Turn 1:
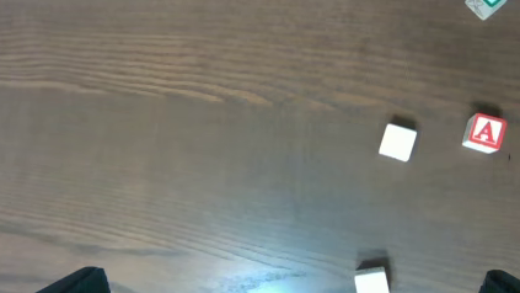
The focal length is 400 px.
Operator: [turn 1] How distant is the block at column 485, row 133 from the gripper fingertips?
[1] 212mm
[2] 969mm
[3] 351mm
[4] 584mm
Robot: 3
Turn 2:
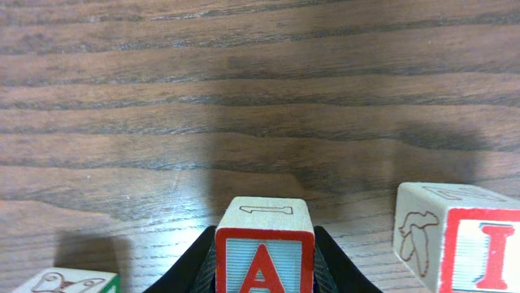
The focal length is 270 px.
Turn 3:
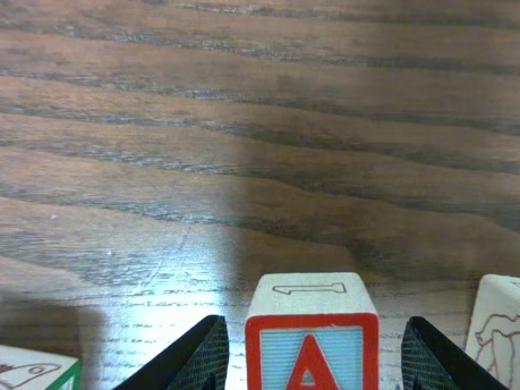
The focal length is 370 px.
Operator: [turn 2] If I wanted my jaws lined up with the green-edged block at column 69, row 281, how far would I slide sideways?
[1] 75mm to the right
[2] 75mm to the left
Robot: 2
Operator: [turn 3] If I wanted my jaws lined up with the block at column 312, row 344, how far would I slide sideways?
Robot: 1mm to the right.
